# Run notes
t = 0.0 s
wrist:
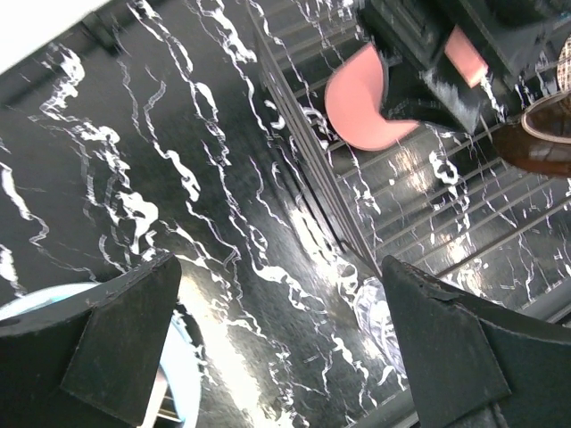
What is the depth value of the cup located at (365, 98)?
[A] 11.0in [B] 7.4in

[A] 11.0in

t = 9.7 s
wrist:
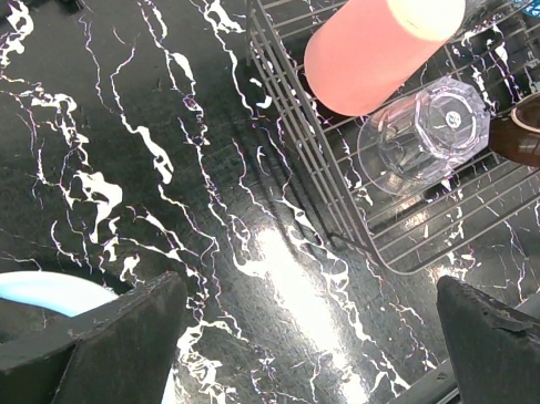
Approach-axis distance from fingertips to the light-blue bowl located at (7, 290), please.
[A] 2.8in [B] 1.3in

[A] 2.8in

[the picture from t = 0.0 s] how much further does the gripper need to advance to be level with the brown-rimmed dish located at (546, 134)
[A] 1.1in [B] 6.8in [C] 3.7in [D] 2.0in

[B] 6.8in

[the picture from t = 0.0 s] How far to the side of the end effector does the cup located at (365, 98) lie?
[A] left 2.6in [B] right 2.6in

[B] right 2.6in

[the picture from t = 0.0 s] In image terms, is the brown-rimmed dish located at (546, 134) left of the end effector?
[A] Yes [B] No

[B] No

